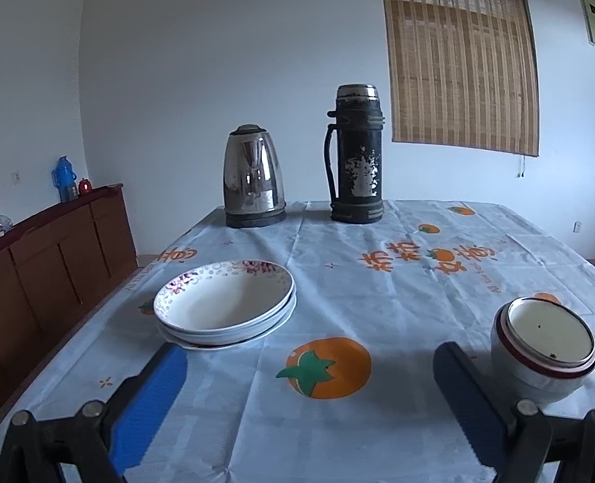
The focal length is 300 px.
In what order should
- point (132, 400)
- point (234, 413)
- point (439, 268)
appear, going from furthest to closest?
point (439, 268) > point (234, 413) > point (132, 400)

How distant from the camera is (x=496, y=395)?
0.066 meters

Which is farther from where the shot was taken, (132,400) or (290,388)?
(290,388)

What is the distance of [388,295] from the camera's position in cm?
40.6

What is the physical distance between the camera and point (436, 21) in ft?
4.872

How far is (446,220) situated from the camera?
70.6cm

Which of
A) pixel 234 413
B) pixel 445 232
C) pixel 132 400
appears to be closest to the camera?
pixel 132 400

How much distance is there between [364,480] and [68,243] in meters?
2.227

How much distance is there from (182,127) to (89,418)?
226.4cm

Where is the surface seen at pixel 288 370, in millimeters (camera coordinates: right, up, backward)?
(-10, -132, -288)

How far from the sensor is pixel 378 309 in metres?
0.377

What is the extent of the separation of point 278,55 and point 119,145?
4.818 ft

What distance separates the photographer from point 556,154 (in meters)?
1.602

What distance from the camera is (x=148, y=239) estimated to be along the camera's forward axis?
2.393 meters

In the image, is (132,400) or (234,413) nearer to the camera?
(132,400)

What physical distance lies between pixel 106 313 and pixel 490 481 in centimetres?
52.4

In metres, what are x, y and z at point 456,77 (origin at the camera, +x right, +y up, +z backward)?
(1.067, 1.144, -1.612)

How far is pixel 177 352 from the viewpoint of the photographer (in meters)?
0.102

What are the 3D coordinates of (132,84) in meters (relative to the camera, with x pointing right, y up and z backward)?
(-1.323, 1.274, -1.891)

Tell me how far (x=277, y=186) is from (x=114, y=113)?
215.1 centimetres

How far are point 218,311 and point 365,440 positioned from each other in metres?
0.240

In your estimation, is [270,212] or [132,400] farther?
[270,212]

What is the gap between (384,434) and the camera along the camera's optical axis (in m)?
0.204
